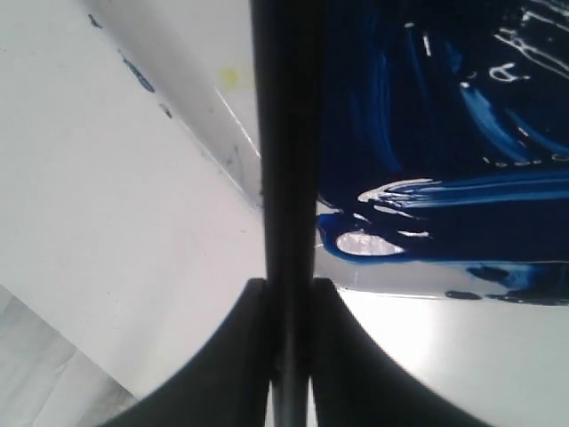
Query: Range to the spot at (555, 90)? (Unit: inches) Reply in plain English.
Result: The estimated depth of the spot at (555, 90) from the camera is 4.3 inches.
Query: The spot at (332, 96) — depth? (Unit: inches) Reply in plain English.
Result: The depth of the spot at (332, 96) is 5.3 inches.
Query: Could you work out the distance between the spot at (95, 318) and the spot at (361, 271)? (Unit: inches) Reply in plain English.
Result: The actual distance between the spot at (95, 318) and the spot at (361, 271) is close to 14.9 inches.
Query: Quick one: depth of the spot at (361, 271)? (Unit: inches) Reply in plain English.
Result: The distance between the camera and the spot at (361, 271) comes out to 8.0 inches.
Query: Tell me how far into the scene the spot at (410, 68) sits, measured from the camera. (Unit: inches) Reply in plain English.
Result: The spot at (410, 68) has a depth from the camera of 4.7 inches.
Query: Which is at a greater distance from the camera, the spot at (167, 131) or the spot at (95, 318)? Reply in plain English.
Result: Of the two, the spot at (167, 131) and the spot at (95, 318), the farther is the spot at (95, 318).
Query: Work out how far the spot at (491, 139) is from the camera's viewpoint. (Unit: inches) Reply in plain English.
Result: The spot at (491, 139) appears at a camera distance of 5.0 inches.
